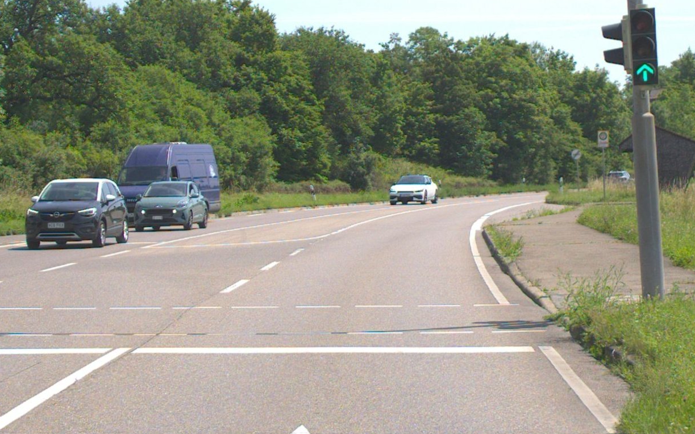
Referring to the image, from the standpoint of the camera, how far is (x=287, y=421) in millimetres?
12127

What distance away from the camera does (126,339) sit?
18.2 metres

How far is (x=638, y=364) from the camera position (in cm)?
1460

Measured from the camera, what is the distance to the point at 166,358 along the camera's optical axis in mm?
16203

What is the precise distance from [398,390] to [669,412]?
3.00 m

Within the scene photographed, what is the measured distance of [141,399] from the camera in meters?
13.3

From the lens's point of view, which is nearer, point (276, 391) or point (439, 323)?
point (276, 391)

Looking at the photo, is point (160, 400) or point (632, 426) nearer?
point (632, 426)

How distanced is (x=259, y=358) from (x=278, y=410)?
362 cm

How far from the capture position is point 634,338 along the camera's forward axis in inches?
618

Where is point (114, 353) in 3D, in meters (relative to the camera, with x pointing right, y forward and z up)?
(-2.01, 16.78, -1.17)

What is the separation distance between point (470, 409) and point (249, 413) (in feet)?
4.78

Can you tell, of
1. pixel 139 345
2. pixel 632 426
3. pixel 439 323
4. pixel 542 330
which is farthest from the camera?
pixel 439 323

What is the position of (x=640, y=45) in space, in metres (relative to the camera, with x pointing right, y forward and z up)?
(3.13, 20.85, 1.83)

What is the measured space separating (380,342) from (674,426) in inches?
285

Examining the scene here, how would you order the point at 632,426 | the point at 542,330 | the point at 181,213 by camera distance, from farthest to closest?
the point at 181,213 > the point at 542,330 > the point at 632,426

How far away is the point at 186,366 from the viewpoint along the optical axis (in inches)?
614

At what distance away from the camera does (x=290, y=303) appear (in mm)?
23256

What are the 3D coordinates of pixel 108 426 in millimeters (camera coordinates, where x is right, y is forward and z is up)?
(-1458, 11853, -1272)

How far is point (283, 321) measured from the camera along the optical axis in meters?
20.3

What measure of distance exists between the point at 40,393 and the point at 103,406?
1064 millimetres

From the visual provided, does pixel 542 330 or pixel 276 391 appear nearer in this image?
pixel 276 391

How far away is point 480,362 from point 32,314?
23.9 feet
